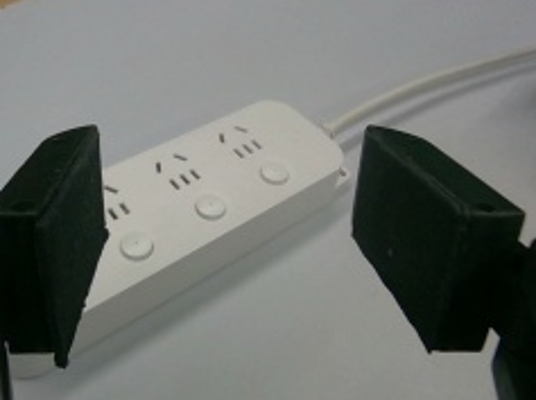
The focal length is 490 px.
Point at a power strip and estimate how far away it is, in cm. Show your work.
Position in the image: (215, 190)
Edge pixels: (145, 153), (217, 271)
Apparent size = √((217 - 145)² + (271 - 153)²) = 138 px
True size ≈ 7.3 cm
Distance from the camera = focal length · true size / apparent size = 490 · 7.3 / 138 = 25.9 cm
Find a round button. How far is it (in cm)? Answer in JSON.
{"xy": [134, 245], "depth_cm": 22.4}
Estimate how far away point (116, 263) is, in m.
0.219
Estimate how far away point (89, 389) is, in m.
0.212
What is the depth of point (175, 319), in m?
0.237
